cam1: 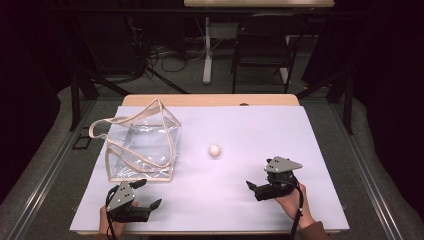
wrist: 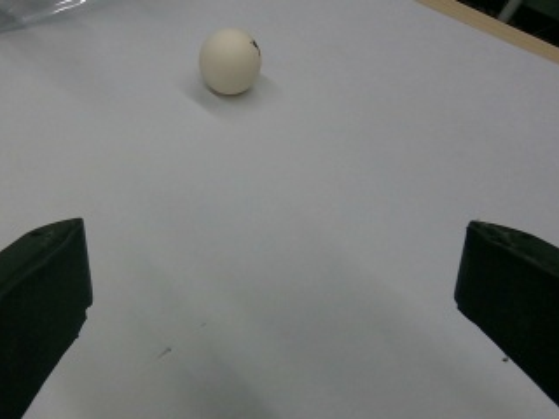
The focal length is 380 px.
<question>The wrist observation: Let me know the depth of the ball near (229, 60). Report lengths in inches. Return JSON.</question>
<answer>{"estimate_in": 9.0}</answer>
